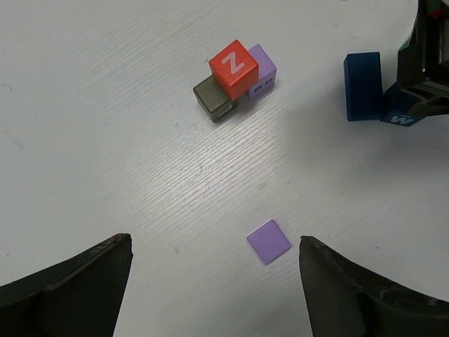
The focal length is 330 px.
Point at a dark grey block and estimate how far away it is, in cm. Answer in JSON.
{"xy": [212, 99], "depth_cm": 29.3}
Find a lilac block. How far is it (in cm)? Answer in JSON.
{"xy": [264, 63], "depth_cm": 29.0}
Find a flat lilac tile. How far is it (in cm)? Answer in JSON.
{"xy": [267, 242], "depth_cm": 31.1}
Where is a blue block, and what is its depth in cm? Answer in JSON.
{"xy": [363, 85], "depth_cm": 29.9}
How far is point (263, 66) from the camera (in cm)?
29.0
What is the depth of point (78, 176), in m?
0.329
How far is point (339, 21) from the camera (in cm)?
31.7
